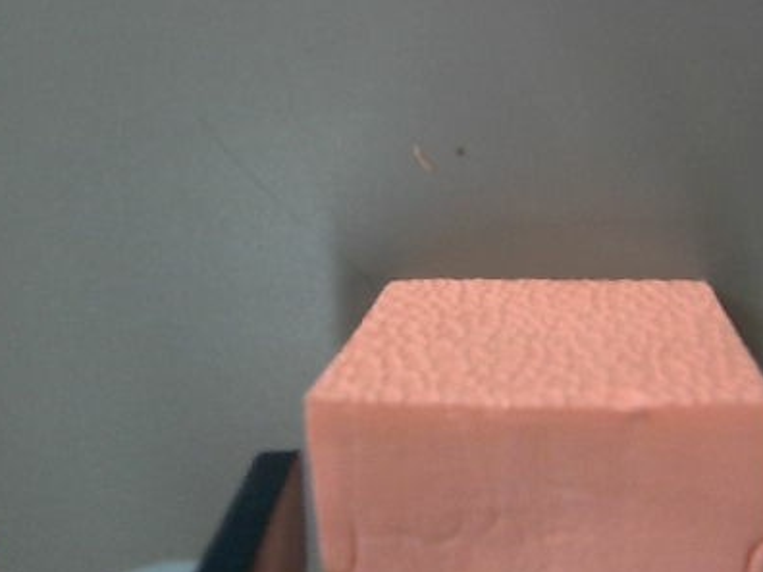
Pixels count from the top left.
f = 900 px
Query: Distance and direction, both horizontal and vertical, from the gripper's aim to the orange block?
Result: 0.2 in left, then 1.0 in up
